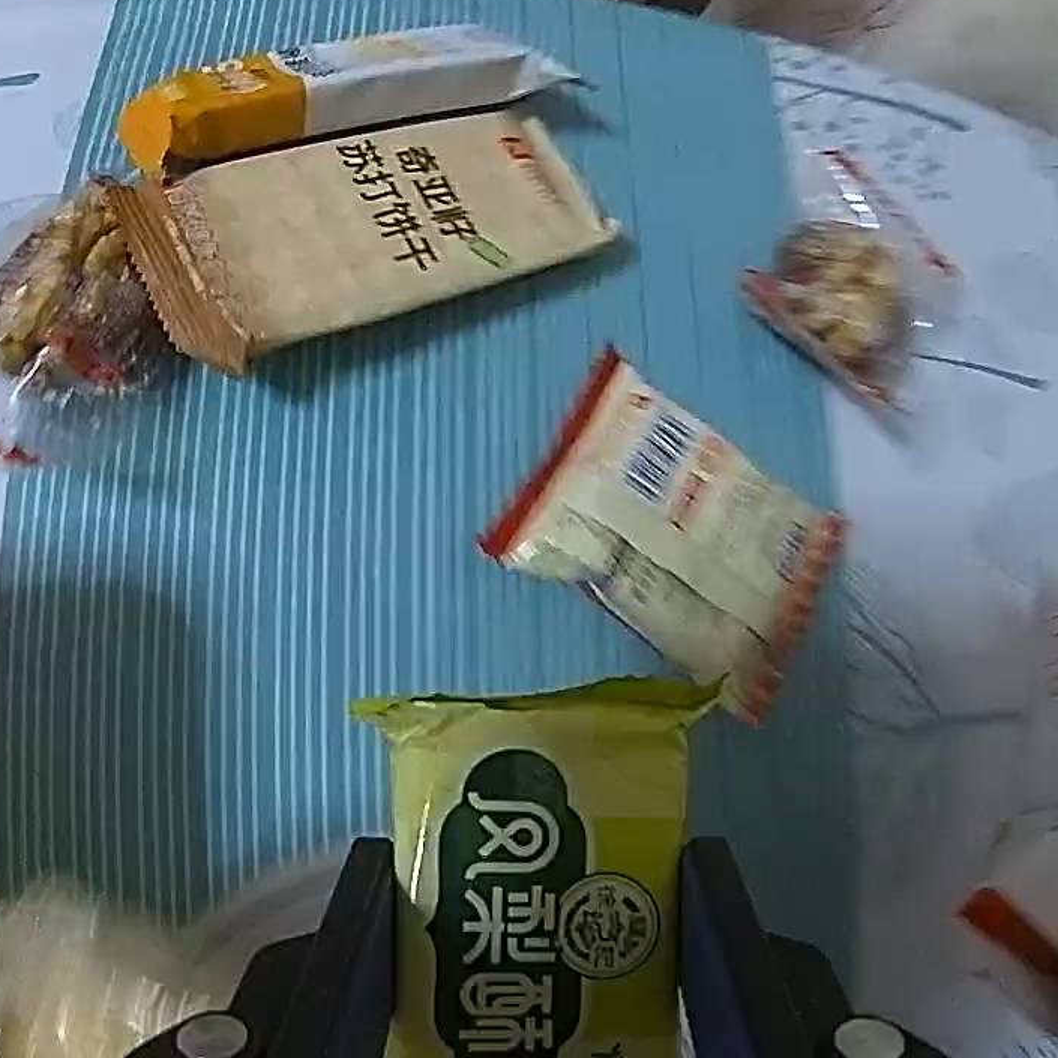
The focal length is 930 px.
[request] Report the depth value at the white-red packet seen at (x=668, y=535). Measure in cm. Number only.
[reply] 22.7
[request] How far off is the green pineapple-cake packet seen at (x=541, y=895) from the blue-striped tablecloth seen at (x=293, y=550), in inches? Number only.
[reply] 5.1
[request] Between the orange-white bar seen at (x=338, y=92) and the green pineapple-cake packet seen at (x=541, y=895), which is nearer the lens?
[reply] green pineapple-cake packet
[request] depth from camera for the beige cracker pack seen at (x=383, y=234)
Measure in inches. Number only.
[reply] 8.3
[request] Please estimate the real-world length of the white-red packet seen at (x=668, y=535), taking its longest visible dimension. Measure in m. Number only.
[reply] 0.082
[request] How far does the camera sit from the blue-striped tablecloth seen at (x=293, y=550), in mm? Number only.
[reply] 216
